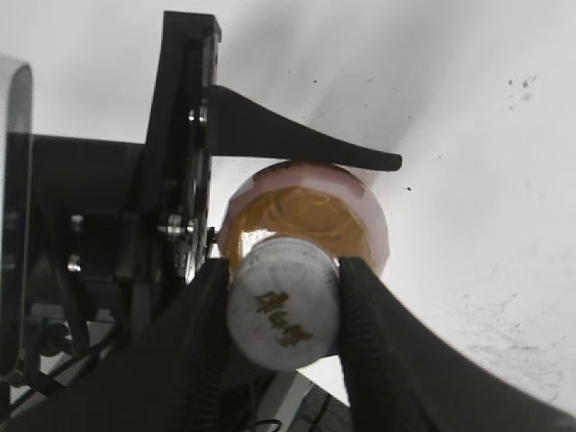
line length the white-grey ribbed cap at x=283, y=310 to the surface at x=341, y=206	5.0 cm
measured depth of the white-grey ribbed cap at x=283, y=310	10.4 cm
closer: the surface at x=184, y=301 or the surface at x=258, y=150	the surface at x=184, y=301
depth at the surface at x=274, y=38	30.5 cm
the surface at x=256, y=40 range from camera	30.7 cm
